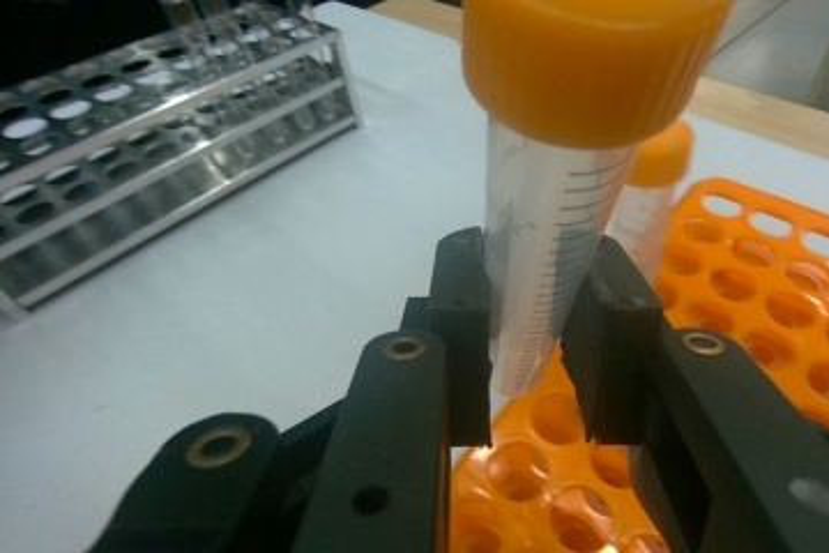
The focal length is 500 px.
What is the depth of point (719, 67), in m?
1.856
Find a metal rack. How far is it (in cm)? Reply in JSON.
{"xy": [157, 160], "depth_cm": 29.1}
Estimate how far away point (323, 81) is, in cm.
34.7
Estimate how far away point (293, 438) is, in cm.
6.6
